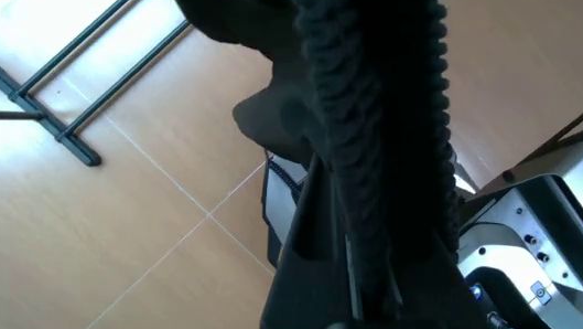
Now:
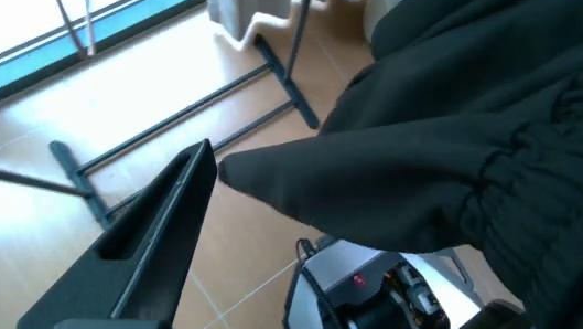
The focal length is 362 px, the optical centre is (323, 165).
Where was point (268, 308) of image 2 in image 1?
[254, 202]
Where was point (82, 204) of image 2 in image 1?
[39, 126]
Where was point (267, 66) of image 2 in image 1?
out of view
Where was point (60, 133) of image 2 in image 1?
out of view
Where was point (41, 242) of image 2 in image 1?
[12, 170]
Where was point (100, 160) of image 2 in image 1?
[41, 76]
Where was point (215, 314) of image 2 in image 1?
[204, 213]
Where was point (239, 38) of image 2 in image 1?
out of view
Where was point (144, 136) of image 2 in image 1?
[80, 41]
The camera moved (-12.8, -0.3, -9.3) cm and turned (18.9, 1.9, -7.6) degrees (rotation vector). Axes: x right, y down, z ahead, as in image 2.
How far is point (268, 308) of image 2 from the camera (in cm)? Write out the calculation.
Match in image 1: (254, 202)
Lens distortion: small
Without the rotation = (254, 202) rotated by (-18.9, -1.9, 7.6) degrees = (221, 320)
Parallax in x = 221 - 268 = -47 px
Pixels from centre = 221 - 323 = -102 px
Depth = (focal length * move right - pixels from centre * move ahead) / parallax = (362 * (-12.8) - (-102) * (-9.3)) / (-47) = (-4633.6 - 948.6) / (-47) = -5582.2 / (-47) = 118.8 cm
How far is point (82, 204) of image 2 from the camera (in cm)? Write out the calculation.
Match in image 1: (39, 126)
Lens distortion: small
Without the rotation = (39, 126) rotated by (-18.9, -1.9, 7.6) degrees = (18, 207)
Parallax in x = 18 - 82 = -64 px
Pixels from centre = 18 - 323 = -305 px
Depth = (focal length * move right - pixels from centre * move ahead) / parallax = (362 * (-12.8) - (-305) * (-9.3)) / (-64) = (-4633.6 - 2836.5) / (-64) = -7470.1 / (-64) = 116.7 cm
